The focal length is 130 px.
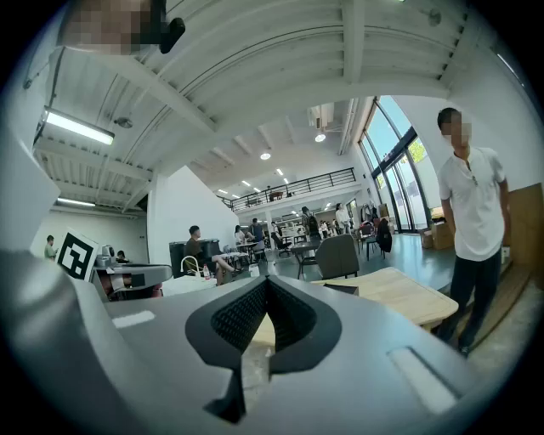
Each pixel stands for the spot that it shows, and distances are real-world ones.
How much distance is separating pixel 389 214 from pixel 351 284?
16.405 feet

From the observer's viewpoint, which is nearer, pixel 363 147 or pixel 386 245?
pixel 386 245

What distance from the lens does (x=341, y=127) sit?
4.665 m

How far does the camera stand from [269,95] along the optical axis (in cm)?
123.7

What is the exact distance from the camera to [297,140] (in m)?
6.005

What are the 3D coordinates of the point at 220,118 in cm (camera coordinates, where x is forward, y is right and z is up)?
(145.2, -68.1, 130.8)

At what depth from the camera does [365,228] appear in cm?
309.0

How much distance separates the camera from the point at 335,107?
3.759 meters

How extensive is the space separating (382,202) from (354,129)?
315.6 centimetres

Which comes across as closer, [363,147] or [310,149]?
[363,147]

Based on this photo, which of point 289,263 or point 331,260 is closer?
point 331,260

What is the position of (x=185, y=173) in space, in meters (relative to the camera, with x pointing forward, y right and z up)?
(3.276, -2.479, 1.187)

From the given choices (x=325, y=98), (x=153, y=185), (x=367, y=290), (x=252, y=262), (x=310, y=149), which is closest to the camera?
(x=367, y=290)

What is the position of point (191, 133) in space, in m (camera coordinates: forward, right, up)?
(1.536, -1.160, 1.186)

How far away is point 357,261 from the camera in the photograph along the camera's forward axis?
1065 mm

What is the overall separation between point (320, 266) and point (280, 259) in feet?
10.797

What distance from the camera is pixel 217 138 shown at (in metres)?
1.533

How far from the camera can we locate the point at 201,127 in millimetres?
1345

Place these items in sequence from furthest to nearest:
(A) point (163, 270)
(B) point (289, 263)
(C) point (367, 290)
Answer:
(B) point (289, 263) → (C) point (367, 290) → (A) point (163, 270)

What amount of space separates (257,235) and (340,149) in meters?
5.588

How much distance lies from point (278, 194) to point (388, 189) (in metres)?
4.977

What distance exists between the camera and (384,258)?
213.4 cm

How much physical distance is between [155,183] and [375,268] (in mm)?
4401
